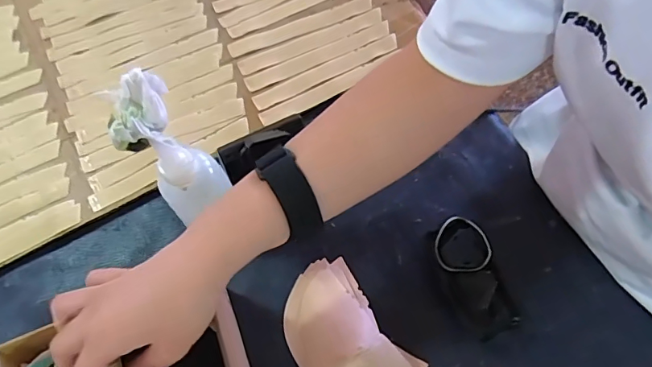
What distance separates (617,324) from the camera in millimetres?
427

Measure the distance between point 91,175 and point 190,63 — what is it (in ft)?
0.531

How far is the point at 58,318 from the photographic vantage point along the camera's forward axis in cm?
30.0

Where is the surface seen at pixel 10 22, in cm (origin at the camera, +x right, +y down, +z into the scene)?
(-37.7, -19.2, 54.1)

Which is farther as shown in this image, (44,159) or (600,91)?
(44,159)

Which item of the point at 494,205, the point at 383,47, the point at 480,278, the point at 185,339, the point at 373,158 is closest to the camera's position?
the point at 185,339

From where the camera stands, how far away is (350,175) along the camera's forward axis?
315 millimetres

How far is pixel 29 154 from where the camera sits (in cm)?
48.2

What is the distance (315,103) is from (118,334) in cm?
31.3

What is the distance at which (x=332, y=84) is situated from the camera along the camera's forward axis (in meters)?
0.510

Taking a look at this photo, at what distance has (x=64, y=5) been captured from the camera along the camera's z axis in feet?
1.814

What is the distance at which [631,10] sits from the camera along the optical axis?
0.205 m

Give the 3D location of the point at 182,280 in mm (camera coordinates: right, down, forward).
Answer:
(-90, 61, 284)

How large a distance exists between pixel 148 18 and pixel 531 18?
450mm

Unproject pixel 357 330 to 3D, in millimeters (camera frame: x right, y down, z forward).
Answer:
(27, 124, 383)

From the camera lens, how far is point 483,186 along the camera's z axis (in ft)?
1.568

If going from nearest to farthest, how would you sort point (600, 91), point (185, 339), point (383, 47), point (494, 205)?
point (600, 91) < point (185, 339) < point (494, 205) < point (383, 47)

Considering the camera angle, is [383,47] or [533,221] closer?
[533,221]

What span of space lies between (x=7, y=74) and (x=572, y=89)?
0.572m

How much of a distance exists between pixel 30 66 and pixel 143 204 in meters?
0.222

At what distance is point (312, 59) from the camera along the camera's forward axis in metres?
0.519

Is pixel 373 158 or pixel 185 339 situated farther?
pixel 373 158

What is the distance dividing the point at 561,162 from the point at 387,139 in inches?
8.45
